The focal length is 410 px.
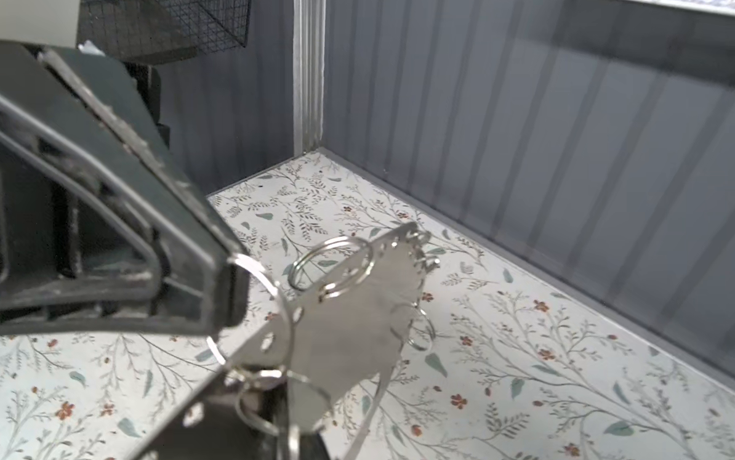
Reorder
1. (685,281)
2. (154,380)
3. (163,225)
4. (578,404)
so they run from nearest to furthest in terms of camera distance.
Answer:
(163,225) < (154,380) < (578,404) < (685,281)

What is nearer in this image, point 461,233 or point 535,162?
point 535,162

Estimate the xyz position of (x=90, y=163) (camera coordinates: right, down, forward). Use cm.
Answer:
(-5.2, -1.2, 7.0)

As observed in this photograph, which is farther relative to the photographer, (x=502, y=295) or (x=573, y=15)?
(x=502, y=295)

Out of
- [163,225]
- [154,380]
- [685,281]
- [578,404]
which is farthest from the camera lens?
[685,281]

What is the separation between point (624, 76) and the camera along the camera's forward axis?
0.524m

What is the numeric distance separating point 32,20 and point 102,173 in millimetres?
59

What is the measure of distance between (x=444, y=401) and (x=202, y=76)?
602 millimetres

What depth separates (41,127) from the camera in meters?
0.069

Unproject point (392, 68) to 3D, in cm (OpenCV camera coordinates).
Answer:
(3.6, -26.2, 72.9)

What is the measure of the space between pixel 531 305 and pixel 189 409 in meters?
0.573

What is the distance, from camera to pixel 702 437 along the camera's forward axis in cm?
49.3

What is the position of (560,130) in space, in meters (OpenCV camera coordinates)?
(0.243, -0.123, 0.594)

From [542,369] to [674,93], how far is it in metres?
0.311

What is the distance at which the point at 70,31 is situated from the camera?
0.101 metres

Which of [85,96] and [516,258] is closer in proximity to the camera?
[85,96]

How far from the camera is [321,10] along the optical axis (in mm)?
780

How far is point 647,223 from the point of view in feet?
1.878

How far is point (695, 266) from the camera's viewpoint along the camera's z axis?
0.558m

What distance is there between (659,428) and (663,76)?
34.3 cm

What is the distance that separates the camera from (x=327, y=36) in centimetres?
80.2

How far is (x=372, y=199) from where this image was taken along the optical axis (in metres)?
0.757

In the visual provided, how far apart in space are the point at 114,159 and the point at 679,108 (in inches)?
22.86
